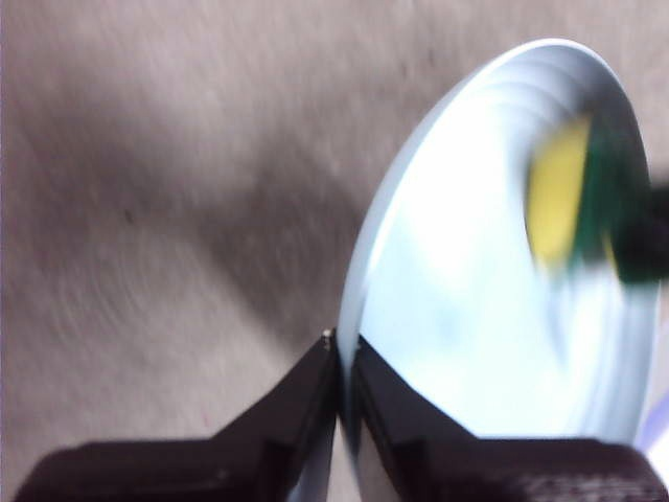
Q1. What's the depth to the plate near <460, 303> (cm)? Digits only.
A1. 16.9

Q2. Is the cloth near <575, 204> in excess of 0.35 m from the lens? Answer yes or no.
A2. no

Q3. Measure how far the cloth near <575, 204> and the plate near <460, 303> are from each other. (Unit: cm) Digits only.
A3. 6.8

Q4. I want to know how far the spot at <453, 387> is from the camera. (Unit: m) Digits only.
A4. 0.169

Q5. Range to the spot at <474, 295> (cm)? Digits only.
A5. 17.4

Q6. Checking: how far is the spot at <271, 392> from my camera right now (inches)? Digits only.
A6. 3.7

